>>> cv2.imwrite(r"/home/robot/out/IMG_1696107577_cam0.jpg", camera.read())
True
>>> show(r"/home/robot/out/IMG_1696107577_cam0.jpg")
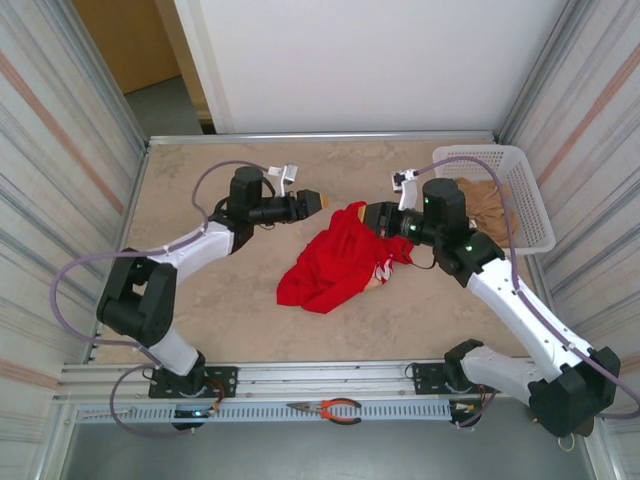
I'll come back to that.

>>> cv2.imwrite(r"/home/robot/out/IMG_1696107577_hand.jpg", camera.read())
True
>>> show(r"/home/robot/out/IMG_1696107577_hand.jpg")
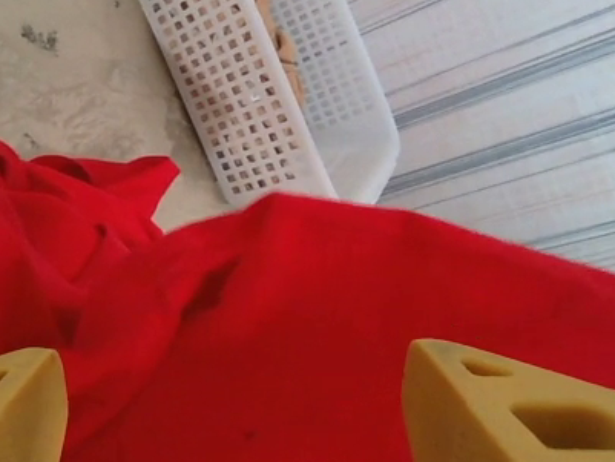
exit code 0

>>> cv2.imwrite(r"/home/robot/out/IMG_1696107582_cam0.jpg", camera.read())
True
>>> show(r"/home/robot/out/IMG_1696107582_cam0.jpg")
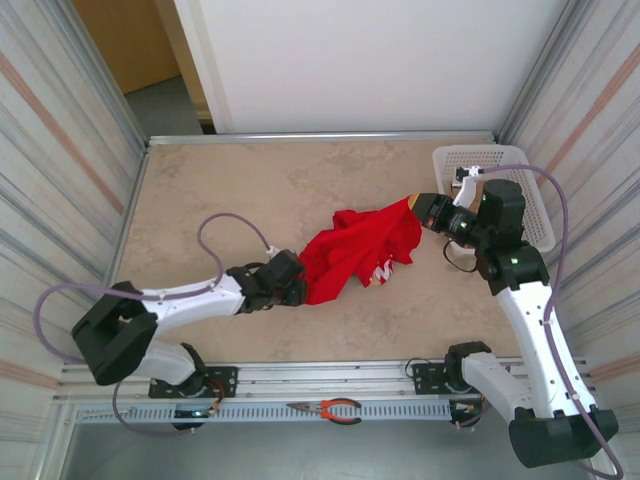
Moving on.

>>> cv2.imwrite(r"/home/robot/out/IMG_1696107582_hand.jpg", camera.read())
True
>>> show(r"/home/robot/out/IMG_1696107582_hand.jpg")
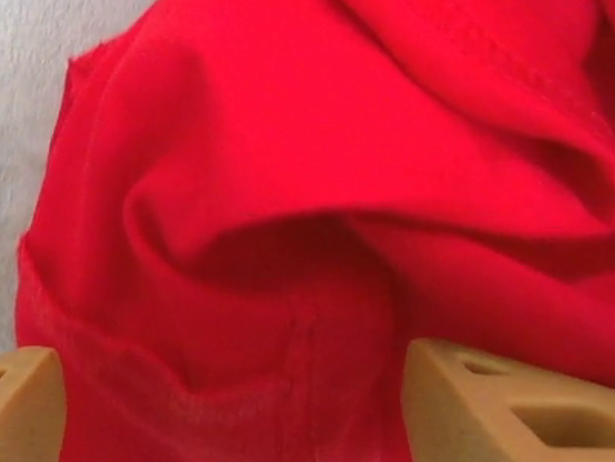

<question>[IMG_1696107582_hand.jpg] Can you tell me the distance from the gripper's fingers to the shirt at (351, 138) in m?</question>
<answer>The fingertips are 0.041 meters from the shirt at (351, 138).</answer>
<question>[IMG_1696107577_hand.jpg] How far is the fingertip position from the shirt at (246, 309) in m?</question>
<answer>My estimate: 0.069 meters.</answer>
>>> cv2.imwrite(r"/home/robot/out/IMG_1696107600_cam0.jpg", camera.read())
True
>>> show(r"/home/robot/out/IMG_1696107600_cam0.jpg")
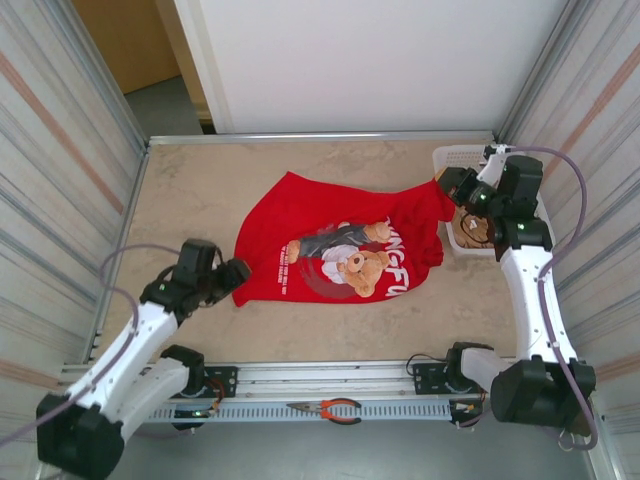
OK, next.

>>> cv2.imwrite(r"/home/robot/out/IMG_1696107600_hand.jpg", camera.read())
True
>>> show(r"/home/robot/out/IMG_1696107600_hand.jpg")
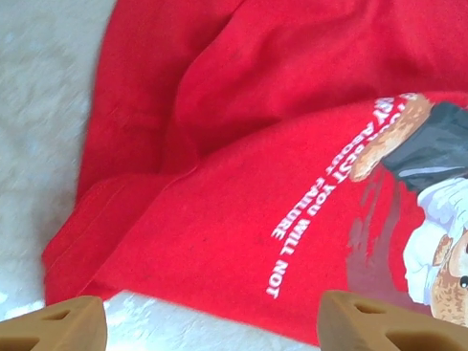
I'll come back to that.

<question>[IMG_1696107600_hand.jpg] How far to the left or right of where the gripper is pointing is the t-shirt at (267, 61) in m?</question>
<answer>I'd say 0.030 meters right.</answer>
